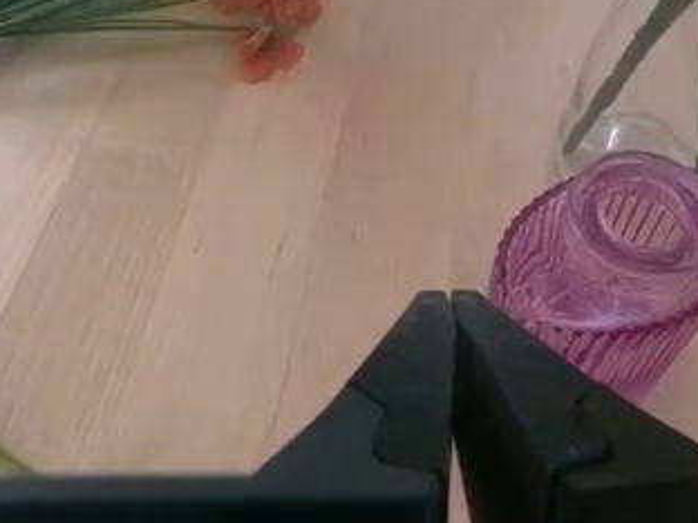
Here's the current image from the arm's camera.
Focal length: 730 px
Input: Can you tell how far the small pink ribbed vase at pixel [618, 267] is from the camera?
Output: Roughly 15.6 centimeters from the viewpoint.
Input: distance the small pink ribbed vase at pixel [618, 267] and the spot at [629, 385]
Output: That's roughly 4.6 centimeters.
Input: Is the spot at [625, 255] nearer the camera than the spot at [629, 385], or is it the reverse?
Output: Pretty sure it's the spot at [625, 255].
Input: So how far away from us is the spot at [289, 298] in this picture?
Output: The depth is 23.8 centimeters.
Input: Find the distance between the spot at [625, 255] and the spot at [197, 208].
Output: Looks like 15.4 centimeters.
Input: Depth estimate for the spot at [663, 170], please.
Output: About 17.3 centimeters.
